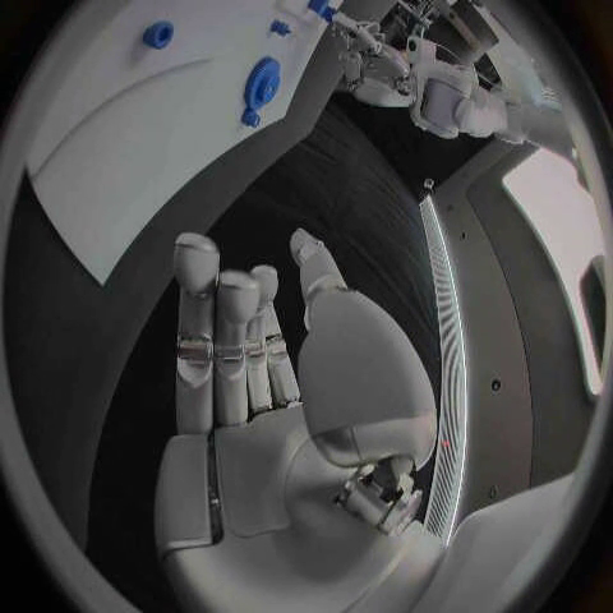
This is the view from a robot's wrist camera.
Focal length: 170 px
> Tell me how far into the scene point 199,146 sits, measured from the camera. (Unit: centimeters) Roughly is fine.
It's 14 cm away.
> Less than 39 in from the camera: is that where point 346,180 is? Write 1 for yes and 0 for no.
0
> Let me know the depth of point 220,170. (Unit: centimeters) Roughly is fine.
Point 220,170 sits about 22 cm away.
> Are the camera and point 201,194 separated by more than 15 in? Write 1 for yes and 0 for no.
0
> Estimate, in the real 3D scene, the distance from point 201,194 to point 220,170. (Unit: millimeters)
~45 mm
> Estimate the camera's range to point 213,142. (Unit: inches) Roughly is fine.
I'd estimate 6 in.
